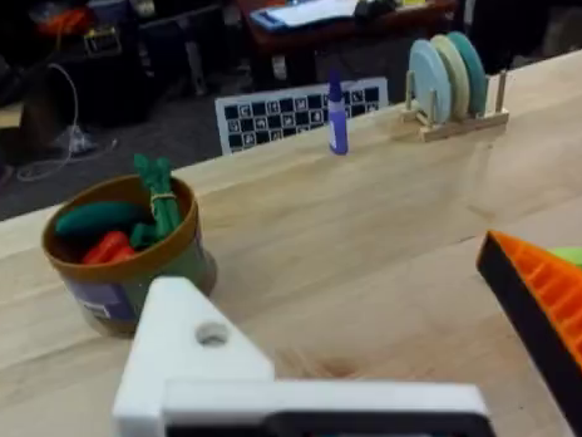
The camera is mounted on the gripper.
Question: Which is closer: the spot at pixel <356, 166>, the spot at pixel <97, 241>?
(a) the spot at pixel <356, 166>
(b) the spot at pixel <97, 241>
Answer: (b)

Question: Find the distance between the spot at pixel <577, 224> and the camera.
(a) 222 millimetres
(b) 2197 millimetres
(c) 476 millimetres
(d) 1023 millimetres
Answer: (c)

Question: Find the distance between the spot at pixel <346, 304> and the camera.
(a) 117 millimetres
(b) 61 millimetres
(c) 428 millimetres
(d) 224 millimetres
Answer: (c)

Question: What distance separates the spot at pixel <567, 172> from the camera?
(a) 283 millimetres
(b) 548 millimetres
Answer: (b)

Question: Let me know whether the spot at pixel <526, 79> is farther from the camera than 400 millimetres.
(a) Yes
(b) No
Answer: (a)

Question: How far off is the spot at pixel <523, 401> from whoever took this picture?
(a) 43 millimetres
(b) 337 millimetres
(c) 85 millimetres
(d) 170 millimetres
Answer: (b)

Question: How far does the spot at pixel <526, 79> sit from the spot at pixel <577, 224>?
(a) 776 millimetres
(b) 181 millimetres
(c) 375 millimetres
Answer: (c)

